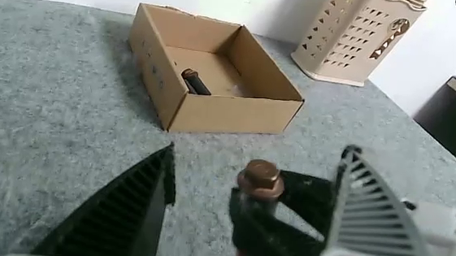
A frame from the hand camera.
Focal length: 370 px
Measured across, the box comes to 0.16 m.
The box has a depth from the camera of 0.32 m.
